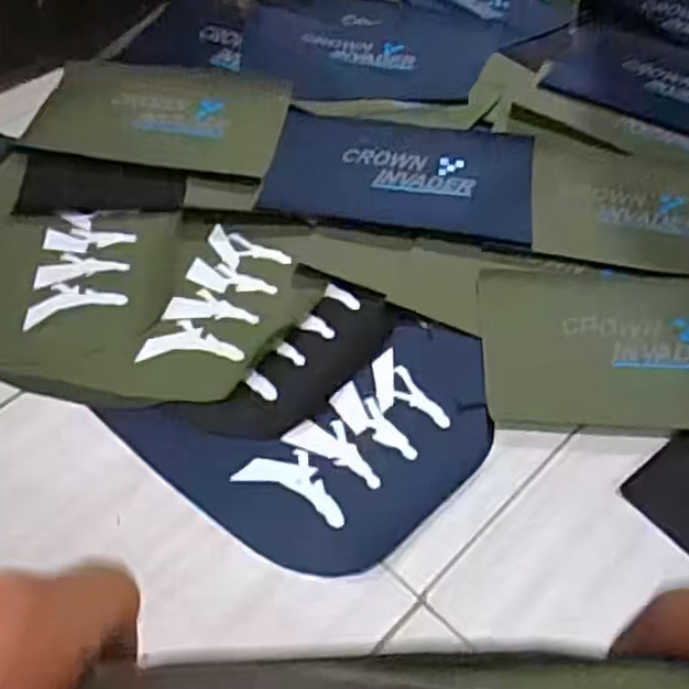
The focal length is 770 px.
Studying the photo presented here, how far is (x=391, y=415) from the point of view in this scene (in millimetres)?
723

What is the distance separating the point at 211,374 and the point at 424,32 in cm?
68.2

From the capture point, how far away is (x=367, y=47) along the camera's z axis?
1102 millimetres

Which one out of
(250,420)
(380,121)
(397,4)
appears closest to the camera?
(250,420)

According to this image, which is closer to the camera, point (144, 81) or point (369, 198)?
point (369, 198)

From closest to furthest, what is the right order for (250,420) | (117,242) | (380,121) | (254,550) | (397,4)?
(254,550) < (250,420) < (117,242) < (380,121) < (397,4)

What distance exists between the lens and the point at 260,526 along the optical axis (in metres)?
0.646

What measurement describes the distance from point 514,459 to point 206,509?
0.908ft

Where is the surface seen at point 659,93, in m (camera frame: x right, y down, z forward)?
(0.429, -0.342, 1.040)

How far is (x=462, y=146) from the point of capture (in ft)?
3.153

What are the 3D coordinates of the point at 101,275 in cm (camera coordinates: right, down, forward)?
(-25.9, -7.3, 81.8)

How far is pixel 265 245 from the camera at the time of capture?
0.857m

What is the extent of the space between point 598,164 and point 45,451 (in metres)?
0.711

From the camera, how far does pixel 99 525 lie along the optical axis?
632 millimetres

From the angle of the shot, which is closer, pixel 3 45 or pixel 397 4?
pixel 3 45

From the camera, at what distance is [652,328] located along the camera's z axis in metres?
0.782

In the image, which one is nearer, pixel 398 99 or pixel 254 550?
pixel 254 550

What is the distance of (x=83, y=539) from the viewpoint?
621 mm

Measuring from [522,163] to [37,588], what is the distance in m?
0.878

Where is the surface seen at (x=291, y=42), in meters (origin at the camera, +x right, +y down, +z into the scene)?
(-0.076, -0.428, 1.086)

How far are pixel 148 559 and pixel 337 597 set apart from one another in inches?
6.13

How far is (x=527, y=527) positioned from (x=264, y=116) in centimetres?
61.9

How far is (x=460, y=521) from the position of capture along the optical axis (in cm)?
65.3
